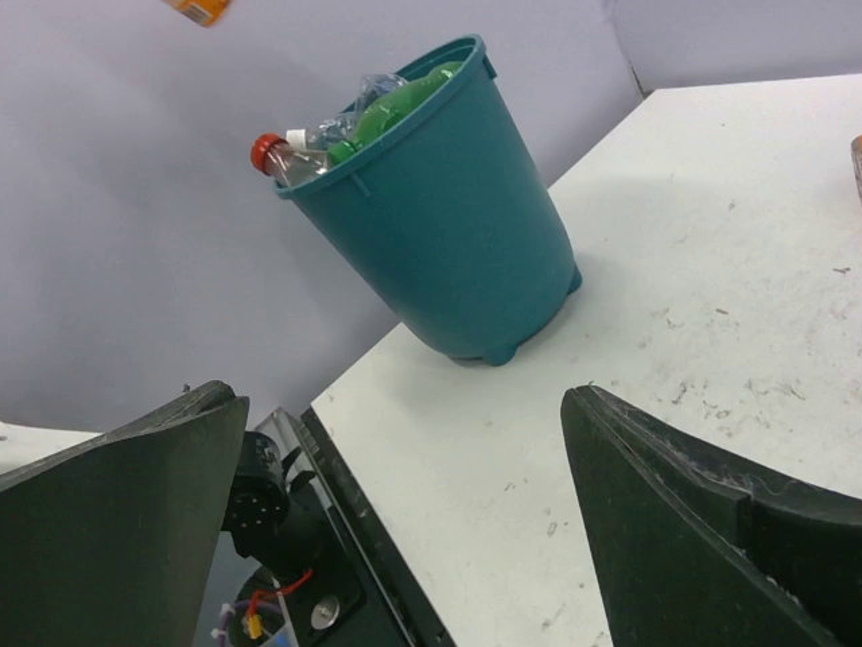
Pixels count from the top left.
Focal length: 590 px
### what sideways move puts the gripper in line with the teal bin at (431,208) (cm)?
Right 1.9 centimetres.

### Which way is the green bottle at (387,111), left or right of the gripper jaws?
Left.

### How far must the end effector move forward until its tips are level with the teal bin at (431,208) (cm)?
32.0 centimetres.

